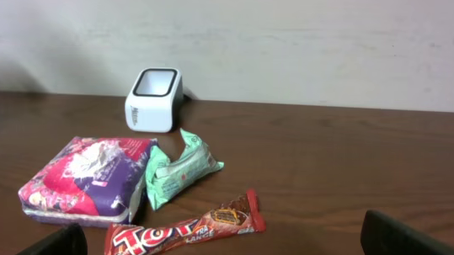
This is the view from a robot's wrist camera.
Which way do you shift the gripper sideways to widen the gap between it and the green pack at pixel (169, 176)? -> right
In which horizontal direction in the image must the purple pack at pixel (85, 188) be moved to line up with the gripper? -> right
